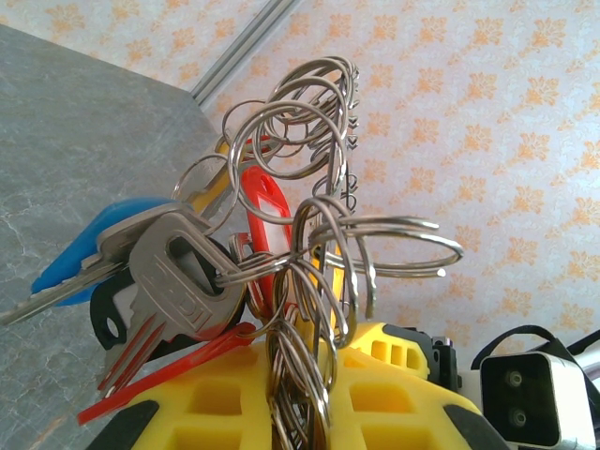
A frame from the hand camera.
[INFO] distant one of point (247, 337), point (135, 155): point (135, 155)
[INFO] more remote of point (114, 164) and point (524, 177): point (524, 177)
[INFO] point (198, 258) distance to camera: 8.7 centimetres
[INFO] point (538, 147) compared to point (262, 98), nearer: point (538, 147)
